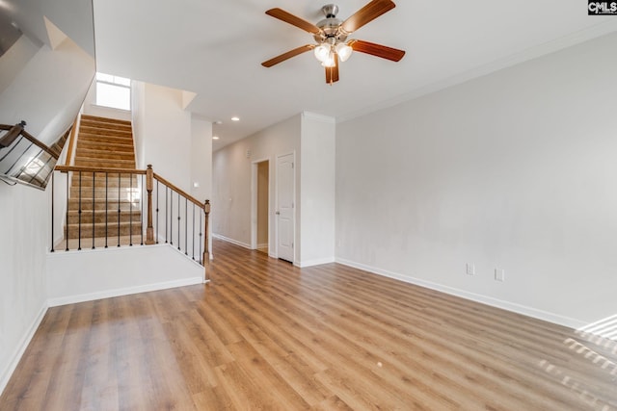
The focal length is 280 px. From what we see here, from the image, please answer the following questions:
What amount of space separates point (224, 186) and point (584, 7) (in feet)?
23.8

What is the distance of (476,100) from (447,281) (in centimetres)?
225

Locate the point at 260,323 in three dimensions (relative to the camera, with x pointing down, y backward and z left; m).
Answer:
(1.14, -2.71, 0.46)

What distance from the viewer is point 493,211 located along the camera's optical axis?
126 inches

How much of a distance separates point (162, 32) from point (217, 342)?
2778 millimetres

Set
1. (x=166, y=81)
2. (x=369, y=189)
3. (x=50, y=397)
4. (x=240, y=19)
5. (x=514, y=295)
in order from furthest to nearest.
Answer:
(x=369, y=189)
(x=166, y=81)
(x=514, y=295)
(x=240, y=19)
(x=50, y=397)

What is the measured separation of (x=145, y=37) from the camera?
2.63 metres

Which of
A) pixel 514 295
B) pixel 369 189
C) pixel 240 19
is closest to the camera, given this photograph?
pixel 240 19

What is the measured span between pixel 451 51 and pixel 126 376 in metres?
3.96

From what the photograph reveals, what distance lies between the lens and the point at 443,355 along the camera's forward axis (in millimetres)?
2180

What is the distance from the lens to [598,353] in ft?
7.28

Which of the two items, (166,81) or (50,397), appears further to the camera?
(166,81)

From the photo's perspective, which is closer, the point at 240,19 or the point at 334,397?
the point at 334,397

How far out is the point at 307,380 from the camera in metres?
1.87

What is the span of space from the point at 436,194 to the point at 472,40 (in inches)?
69.9

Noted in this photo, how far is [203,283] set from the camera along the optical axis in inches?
155

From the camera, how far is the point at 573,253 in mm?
2672

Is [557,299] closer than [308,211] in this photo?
Yes

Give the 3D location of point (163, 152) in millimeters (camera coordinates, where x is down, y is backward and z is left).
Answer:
(-883, -4707, 2416)

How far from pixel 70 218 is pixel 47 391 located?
10.7 feet

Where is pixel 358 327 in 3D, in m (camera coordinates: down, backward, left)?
(1.15, -2.65, -0.46)

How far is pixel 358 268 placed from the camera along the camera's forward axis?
4852 millimetres

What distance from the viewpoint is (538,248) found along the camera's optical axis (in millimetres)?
2873
